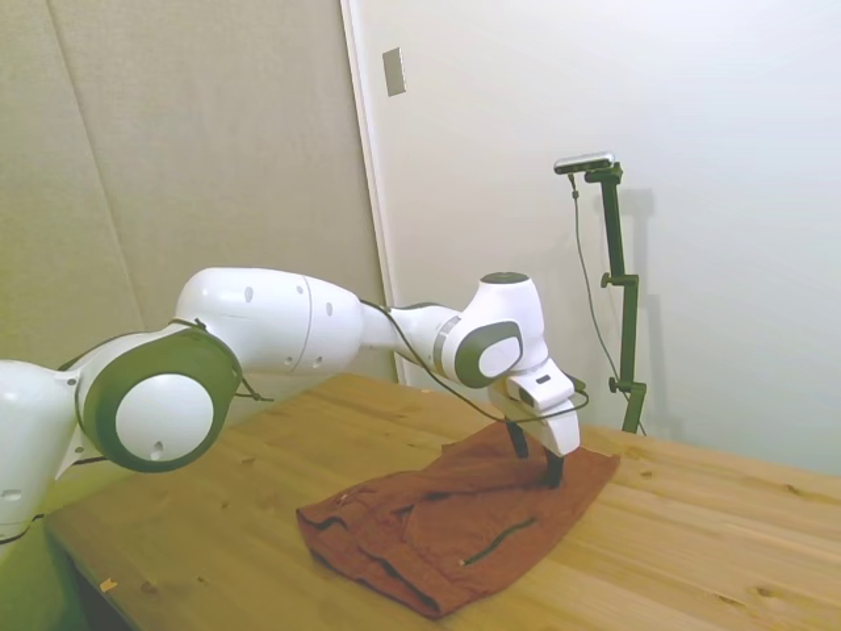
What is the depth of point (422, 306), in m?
0.759
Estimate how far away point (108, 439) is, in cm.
37.4
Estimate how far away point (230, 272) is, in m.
0.485
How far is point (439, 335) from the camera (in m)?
0.685
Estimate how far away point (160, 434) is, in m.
0.383
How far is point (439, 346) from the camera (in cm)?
67.9
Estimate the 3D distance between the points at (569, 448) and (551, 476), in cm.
9.5
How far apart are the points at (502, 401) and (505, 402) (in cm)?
0.9
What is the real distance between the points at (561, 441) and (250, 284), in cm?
46.4
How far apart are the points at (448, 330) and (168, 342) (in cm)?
35.5
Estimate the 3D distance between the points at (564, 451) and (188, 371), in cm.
51.1
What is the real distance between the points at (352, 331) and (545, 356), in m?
0.323
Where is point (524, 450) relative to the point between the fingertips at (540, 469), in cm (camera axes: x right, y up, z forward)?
-2.0, 2.5, 2.9
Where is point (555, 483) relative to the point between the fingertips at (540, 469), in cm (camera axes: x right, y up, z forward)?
1.1, -0.5, -4.9
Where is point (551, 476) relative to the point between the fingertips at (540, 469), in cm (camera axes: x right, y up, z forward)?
0.3, 0.7, -5.6
